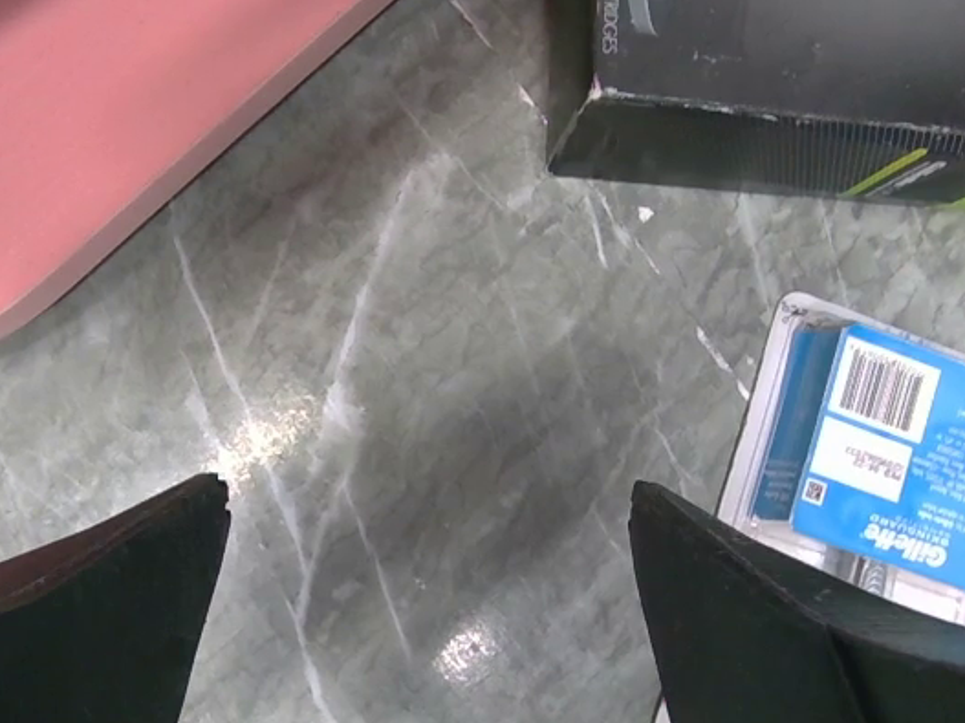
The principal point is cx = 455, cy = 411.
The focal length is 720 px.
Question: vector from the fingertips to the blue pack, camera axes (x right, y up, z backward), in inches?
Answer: (5.8, 0.1, -3.0)

